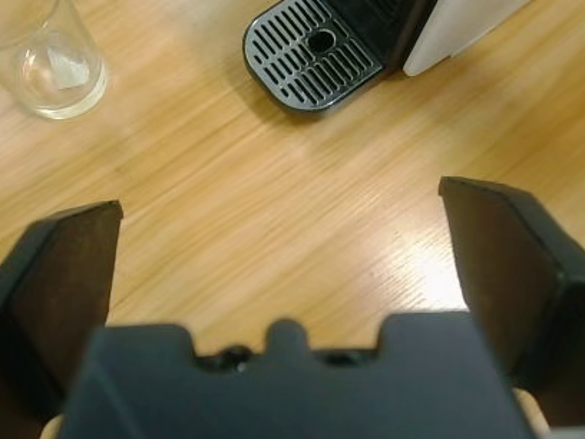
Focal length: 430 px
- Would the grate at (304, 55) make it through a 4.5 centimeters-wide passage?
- nope
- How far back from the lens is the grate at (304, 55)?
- 11.5 inches
